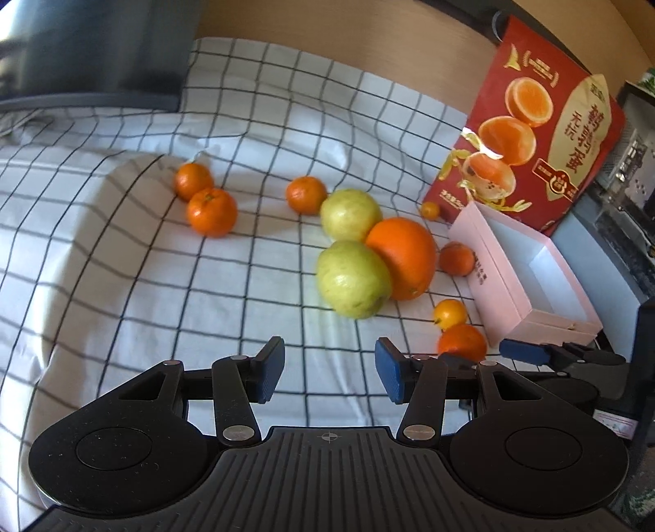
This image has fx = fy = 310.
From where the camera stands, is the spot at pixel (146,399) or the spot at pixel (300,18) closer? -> spot at pixel (146,399)
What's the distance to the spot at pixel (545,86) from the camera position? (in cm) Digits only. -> 29.0
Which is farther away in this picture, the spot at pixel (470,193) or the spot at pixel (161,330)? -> spot at pixel (470,193)
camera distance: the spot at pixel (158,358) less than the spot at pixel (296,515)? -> No
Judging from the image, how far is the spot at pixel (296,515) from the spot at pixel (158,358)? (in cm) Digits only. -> 18.3
